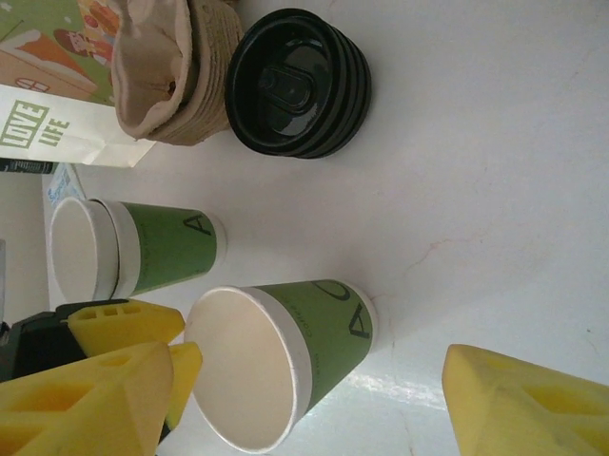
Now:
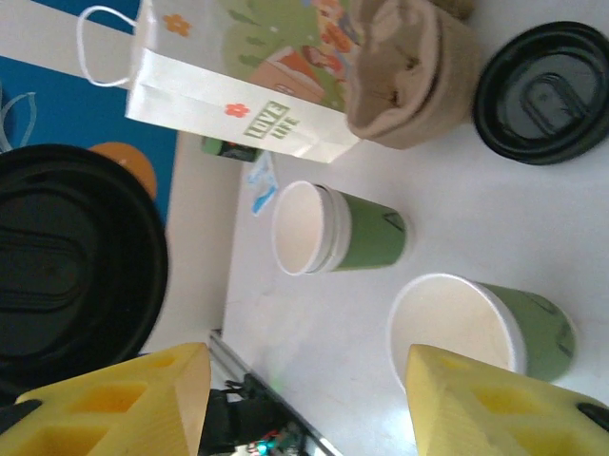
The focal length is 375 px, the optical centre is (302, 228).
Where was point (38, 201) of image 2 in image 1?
out of view
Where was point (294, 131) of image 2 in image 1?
[68, 135]
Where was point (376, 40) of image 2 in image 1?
[134, 22]
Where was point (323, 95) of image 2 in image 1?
[93, 90]
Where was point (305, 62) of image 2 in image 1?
[63, 49]
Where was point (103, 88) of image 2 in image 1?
out of view
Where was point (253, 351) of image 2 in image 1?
hidden
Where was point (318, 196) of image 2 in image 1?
[88, 215]
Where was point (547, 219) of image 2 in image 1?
[336, 203]
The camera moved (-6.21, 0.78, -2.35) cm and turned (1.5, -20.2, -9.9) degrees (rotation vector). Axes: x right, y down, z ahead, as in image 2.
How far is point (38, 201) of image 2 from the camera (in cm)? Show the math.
In image 1: out of view, so can't triangulate
Depth ≈ 13.8 cm
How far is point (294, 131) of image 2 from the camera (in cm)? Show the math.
In image 1: (68, 135)
Lens distortion: small
With the camera's turn undone = (68, 135) rotated by (-1.5, 20.2, 9.9) degrees = (239, 133)
Shift in x = 239 - 294 = -55 px
Pixels from centre = 239 - 302 = -63 px
Depth = (focal length × move right - pixels from centre × move ahead) / shift = (375 × (-6.21) - (-63) × (-2.35)) / (-55) = (-2328.75 - 148.05) / (-55) = -2476.8 / (-55) = 45.0 cm
